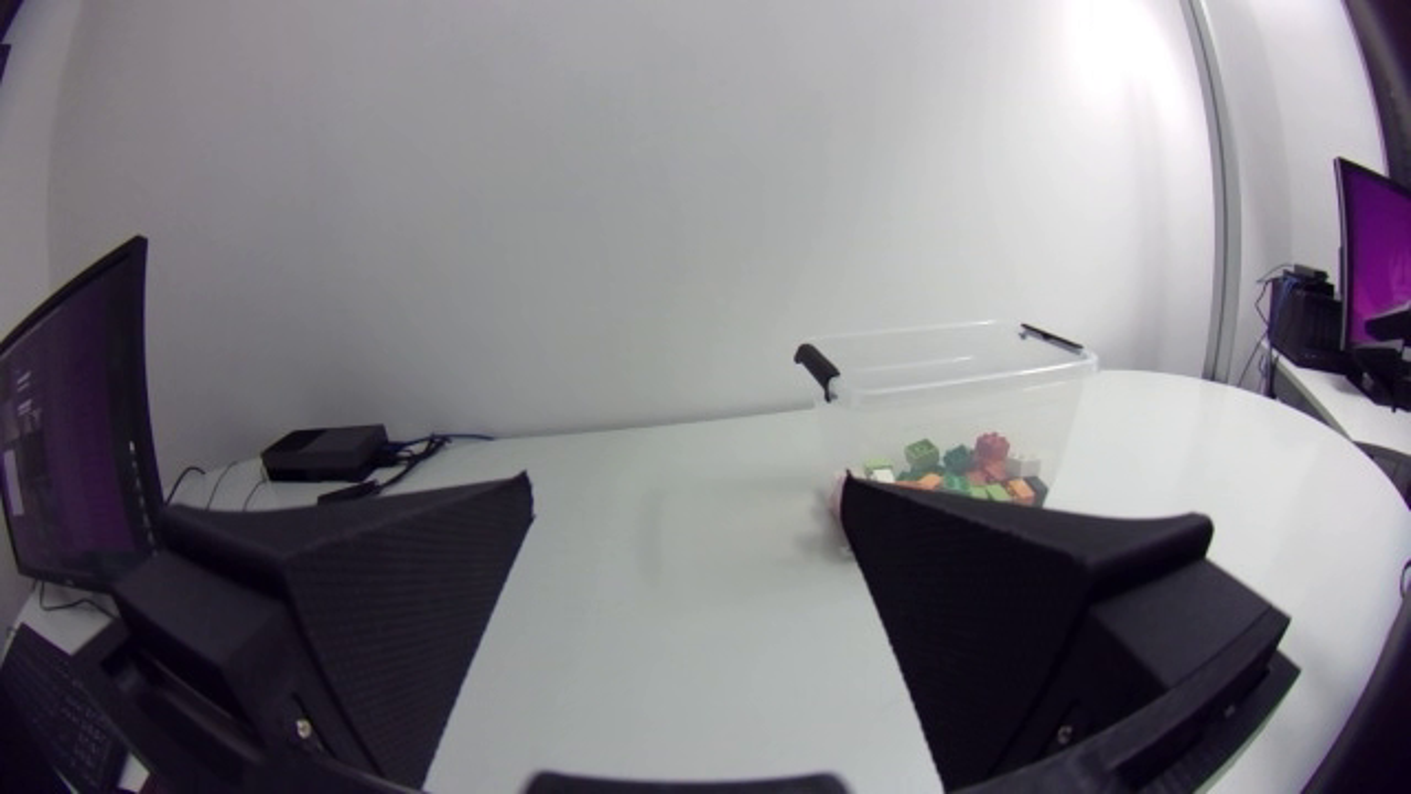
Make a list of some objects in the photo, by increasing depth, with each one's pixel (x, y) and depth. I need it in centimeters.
- clear plastic storage box: [975, 409]; 36.8 cm
- colorful small block: [993, 446]; 38.4 cm
- colorful small block: [920, 455]; 38.5 cm

